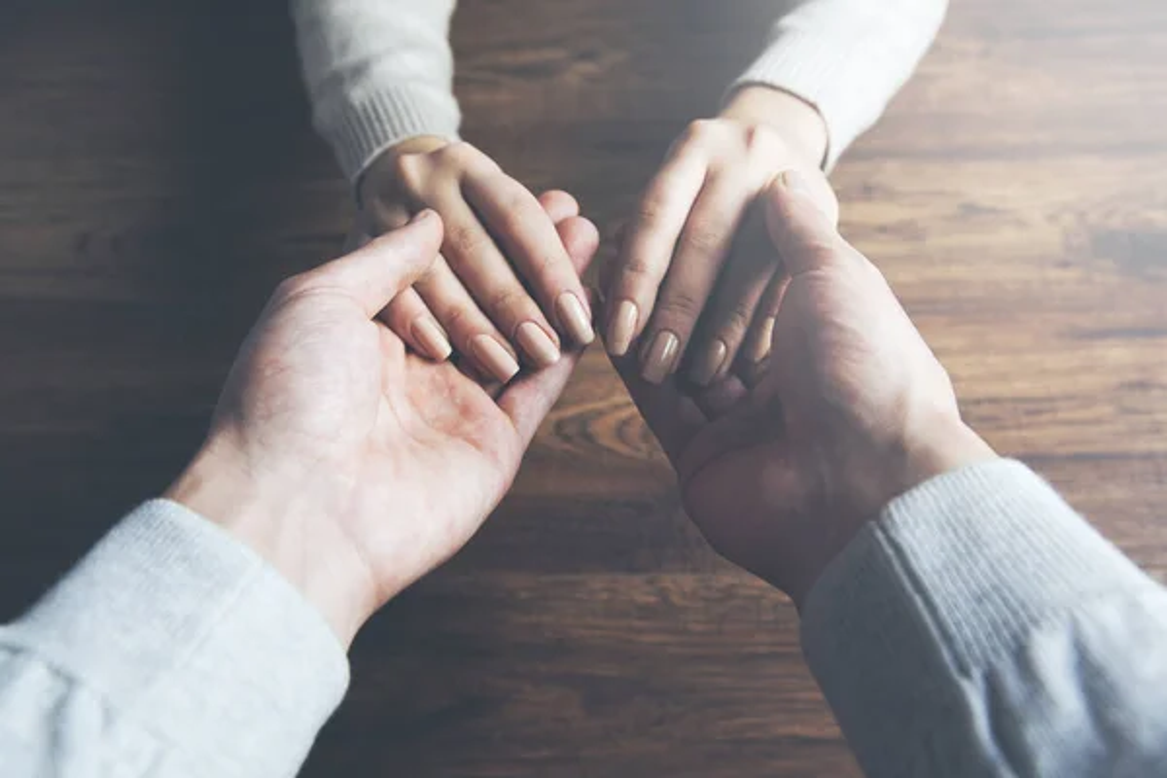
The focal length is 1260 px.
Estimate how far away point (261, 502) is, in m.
0.446
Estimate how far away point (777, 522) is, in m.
0.470
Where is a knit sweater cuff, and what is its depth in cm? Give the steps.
Pixel: (950, 596)
Edge pixels: (821, 685), (1070, 510)
Size in the image = sqrt((1070 - 821)^2 + (685 - 510)^2) = 304 px
Real size ≈ 9.5 cm
Distance = focal length * real size / size in the image = 1260 * 9.5 / 304 = 39.4 cm
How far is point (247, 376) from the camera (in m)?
0.460
